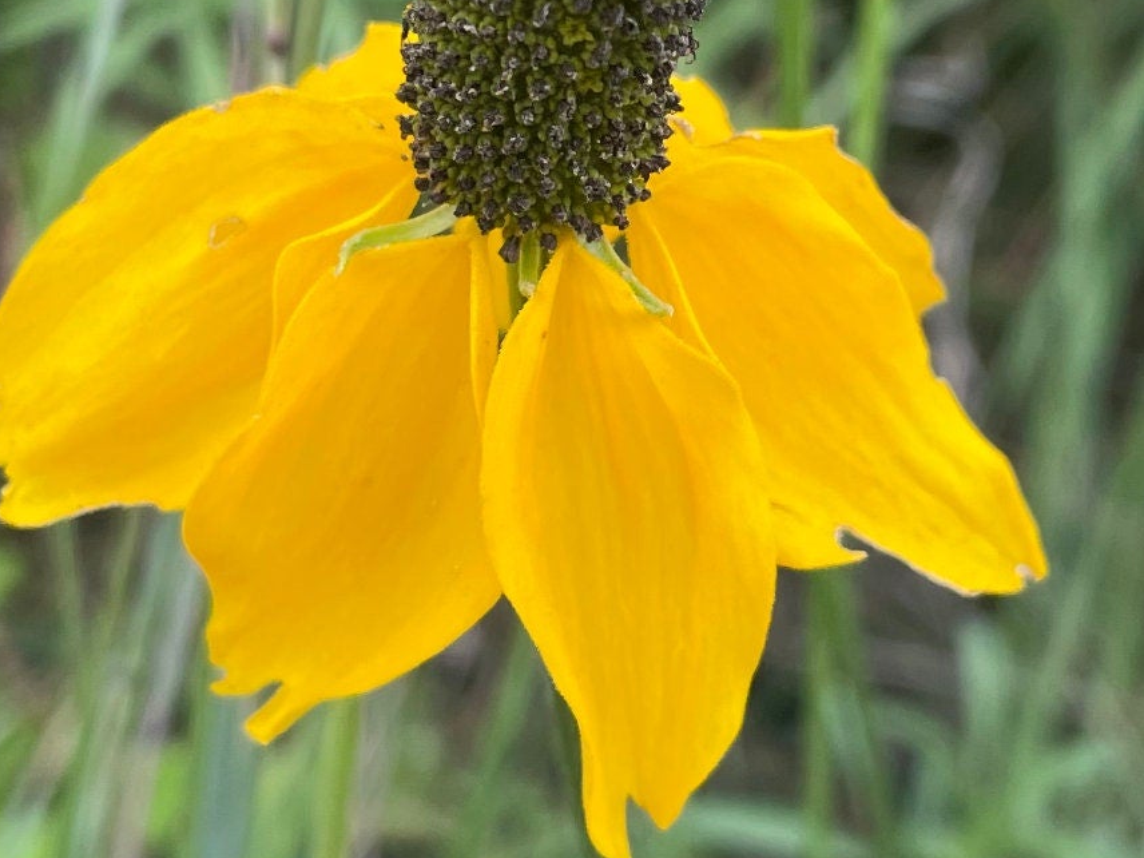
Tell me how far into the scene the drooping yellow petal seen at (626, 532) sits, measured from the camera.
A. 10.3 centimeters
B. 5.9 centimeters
A
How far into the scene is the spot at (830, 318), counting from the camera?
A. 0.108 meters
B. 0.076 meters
A
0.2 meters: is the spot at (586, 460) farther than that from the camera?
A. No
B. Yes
A
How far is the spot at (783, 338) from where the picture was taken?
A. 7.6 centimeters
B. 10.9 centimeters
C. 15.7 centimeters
B
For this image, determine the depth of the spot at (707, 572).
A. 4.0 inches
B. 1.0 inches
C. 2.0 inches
A
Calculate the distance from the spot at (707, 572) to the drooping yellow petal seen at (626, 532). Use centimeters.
0.4 centimeters
